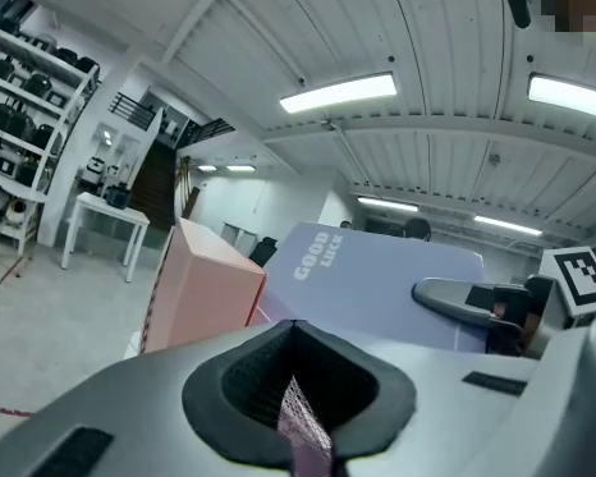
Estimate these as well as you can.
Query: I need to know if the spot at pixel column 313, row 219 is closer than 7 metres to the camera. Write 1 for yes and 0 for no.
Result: 1
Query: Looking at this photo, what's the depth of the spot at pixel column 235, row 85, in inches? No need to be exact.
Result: The depth is 85 inches.
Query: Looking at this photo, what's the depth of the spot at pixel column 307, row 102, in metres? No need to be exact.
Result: It's 1.65 metres away.
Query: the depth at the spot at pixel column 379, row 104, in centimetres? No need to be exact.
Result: Looks like 178 centimetres.
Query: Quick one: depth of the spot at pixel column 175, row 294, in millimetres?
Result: Estimated at 117 millimetres.
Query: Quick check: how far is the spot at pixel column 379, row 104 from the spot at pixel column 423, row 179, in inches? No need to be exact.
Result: Looks like 67 inches.
